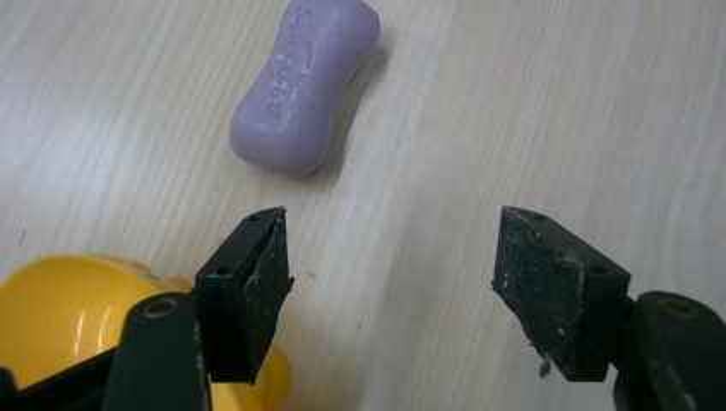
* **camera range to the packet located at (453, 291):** No packet in view
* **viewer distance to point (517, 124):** 6.8 inches
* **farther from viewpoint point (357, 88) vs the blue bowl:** Not in view
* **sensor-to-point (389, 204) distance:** 7.0 inches
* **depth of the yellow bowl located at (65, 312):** 6.2 inches
